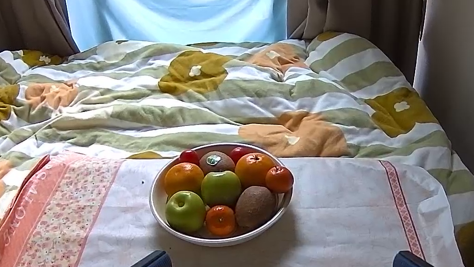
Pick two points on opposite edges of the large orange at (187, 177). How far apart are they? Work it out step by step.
Actual size: about 5.8 cm
Endpoints: (163, 180), (203, 176)
Size in pixels = sqrt((203 - 163)^2 + (180 - 176)^2) = 40 px
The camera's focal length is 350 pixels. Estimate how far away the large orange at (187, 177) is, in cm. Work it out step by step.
Depth = focal length * actual size / size in pixels = 350 * 5.8 / 40 = 50.8 cm
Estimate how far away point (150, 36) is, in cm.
158.0
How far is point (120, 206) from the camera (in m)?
0.488
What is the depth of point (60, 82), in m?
1.154
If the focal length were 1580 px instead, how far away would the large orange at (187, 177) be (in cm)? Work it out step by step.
Depth = focal length * actual size / size in pixels = 1580 * 5.8 / 40 = 229.1 cm
